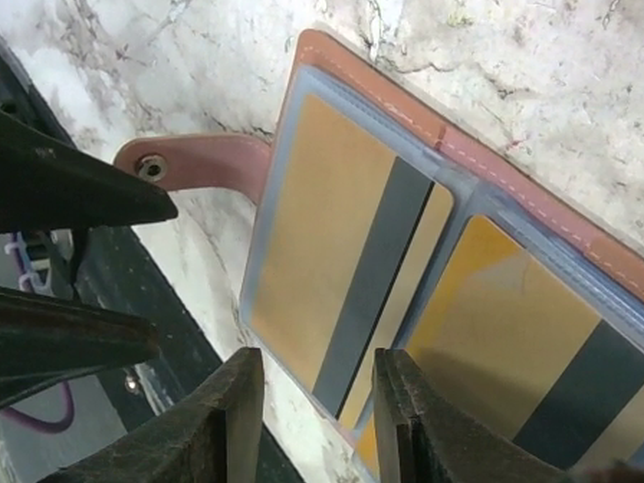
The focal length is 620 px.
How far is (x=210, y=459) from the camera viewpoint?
0.290ft

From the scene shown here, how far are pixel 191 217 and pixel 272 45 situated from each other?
8.9 cm

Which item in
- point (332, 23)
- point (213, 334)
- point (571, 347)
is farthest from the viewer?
point (213, 334)

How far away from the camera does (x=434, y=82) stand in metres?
0.149

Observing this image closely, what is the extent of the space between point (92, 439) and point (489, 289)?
0.374 meters

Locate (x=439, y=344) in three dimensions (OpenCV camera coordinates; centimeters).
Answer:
(2.8, 2.4, 14.5)

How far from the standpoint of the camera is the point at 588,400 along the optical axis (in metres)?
0.116

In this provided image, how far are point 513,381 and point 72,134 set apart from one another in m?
0.302

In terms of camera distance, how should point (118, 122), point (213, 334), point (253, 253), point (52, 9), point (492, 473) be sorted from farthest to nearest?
point (52, 9) → point (118, 122) → point (213, 334) → point (253, 253) → point (492, 473)

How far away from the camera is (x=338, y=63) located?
0.168 metres

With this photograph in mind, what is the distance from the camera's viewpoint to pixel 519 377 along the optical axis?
0.128 metres

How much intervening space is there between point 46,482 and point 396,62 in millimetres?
124

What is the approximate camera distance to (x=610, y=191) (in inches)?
4.67

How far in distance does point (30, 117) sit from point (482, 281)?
354 mm

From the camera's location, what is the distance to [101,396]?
39.2 cm

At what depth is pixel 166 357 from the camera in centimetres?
31.1

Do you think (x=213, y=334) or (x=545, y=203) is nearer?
(x=545, y=203)

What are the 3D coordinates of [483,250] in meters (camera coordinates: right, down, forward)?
(0.035, 0.002, 0.132)

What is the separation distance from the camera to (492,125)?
0.452ft

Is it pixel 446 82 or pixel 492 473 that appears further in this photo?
pixel 446 82

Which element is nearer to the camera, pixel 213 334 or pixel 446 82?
pixel 446 82

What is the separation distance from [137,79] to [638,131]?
22.1 centimetres

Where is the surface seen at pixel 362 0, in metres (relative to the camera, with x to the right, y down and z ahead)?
(0.011, -0.062, 0.164)
